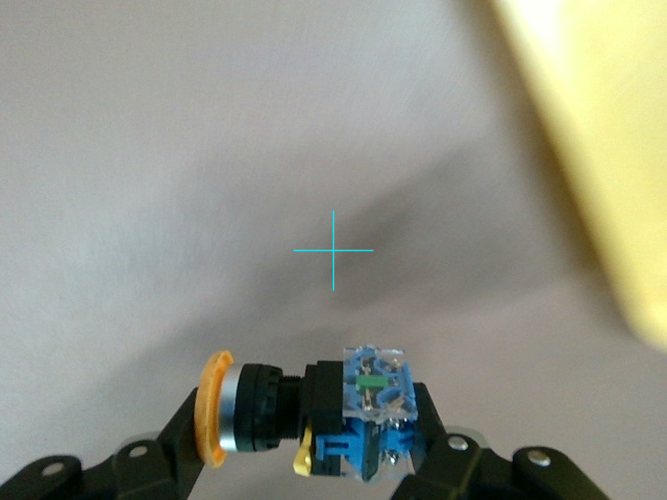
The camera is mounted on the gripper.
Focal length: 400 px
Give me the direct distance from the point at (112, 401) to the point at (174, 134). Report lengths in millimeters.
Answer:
Around 170 mm.
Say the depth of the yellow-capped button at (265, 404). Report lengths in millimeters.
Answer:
That's 129 mm.
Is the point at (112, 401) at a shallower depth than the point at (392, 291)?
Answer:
No
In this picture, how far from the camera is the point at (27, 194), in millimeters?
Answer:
I'd say 208 mm.
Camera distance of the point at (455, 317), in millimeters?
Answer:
That's 209 mm.
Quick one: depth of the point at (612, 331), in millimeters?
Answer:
Its depth is about 203 mm.
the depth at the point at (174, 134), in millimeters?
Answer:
Maybe 192 mm.
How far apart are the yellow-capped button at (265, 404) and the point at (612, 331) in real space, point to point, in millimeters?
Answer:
Straight line: 179 mm.
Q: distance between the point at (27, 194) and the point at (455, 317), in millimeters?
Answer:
roughly 232 mm
